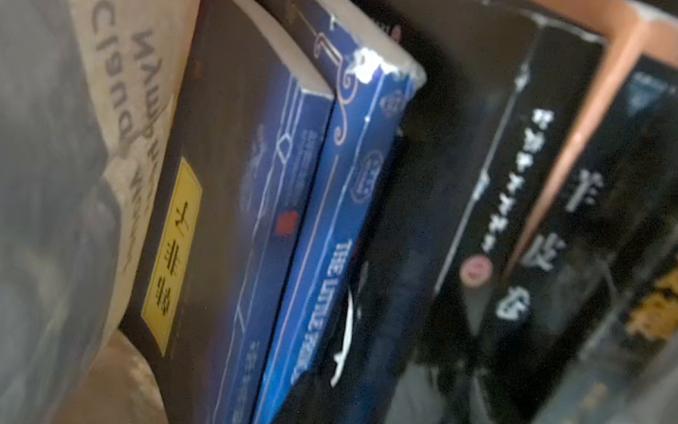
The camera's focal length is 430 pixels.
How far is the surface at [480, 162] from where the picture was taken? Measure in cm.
7.3 centimetres
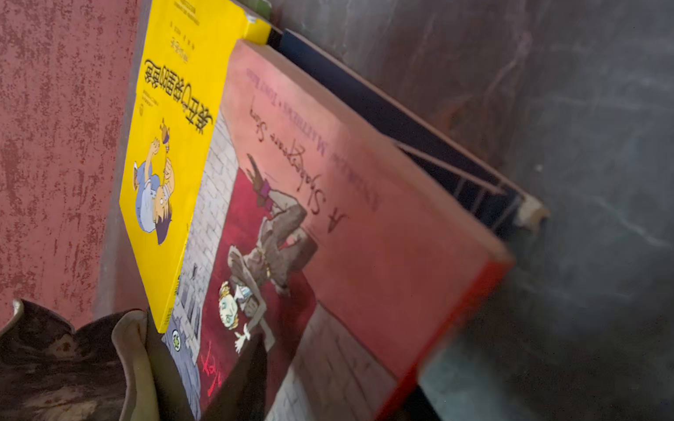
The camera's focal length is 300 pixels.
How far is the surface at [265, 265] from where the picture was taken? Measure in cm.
11.2 centimetres
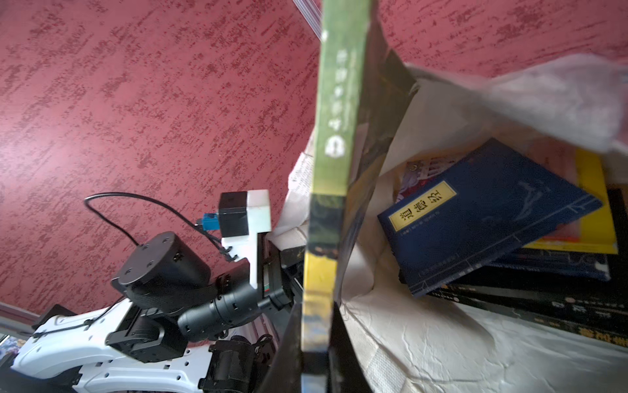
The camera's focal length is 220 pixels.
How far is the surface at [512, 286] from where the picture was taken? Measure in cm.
24.1 centimetres
